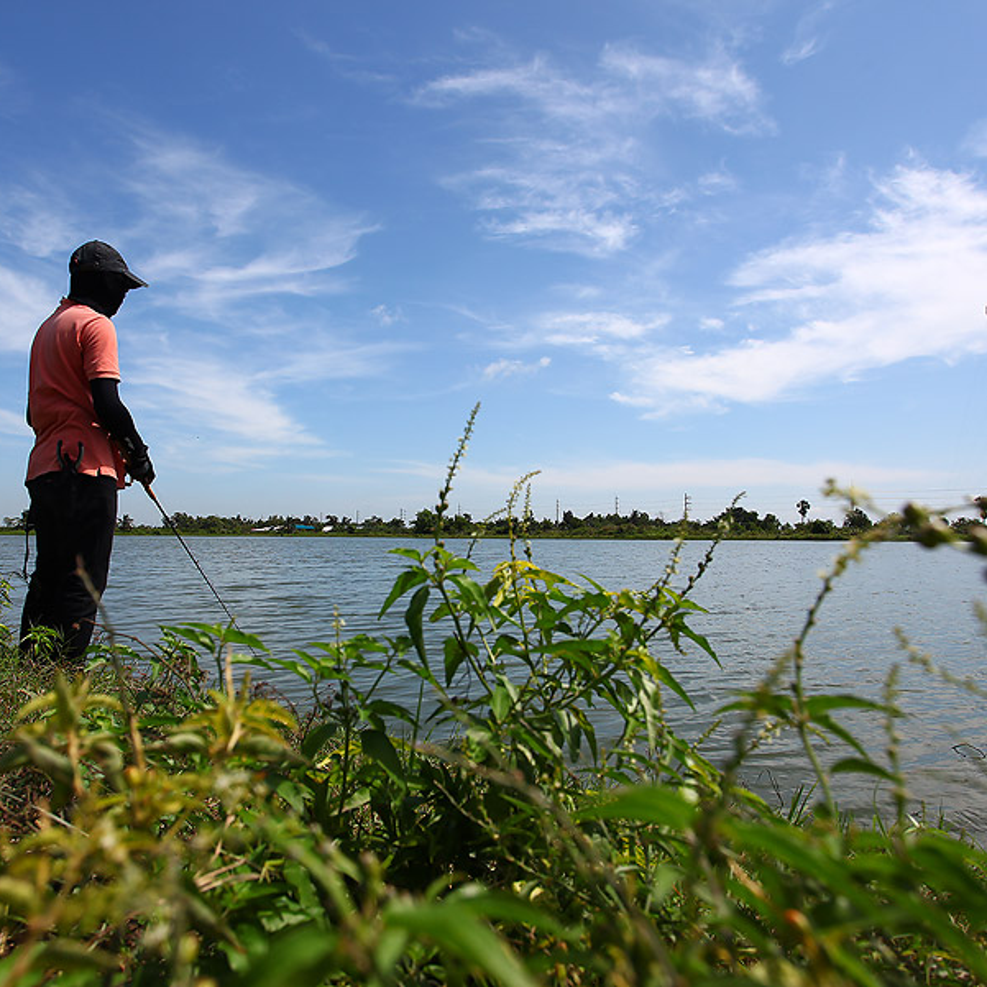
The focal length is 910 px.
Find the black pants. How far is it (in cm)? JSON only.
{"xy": [69, 555], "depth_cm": 351.8}
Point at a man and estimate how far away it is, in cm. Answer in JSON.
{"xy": [78, 447], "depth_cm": 358.0}
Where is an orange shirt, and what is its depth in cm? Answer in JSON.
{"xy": [69, 391], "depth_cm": 361.5}
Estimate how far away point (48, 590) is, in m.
3.610
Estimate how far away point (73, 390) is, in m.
3.617
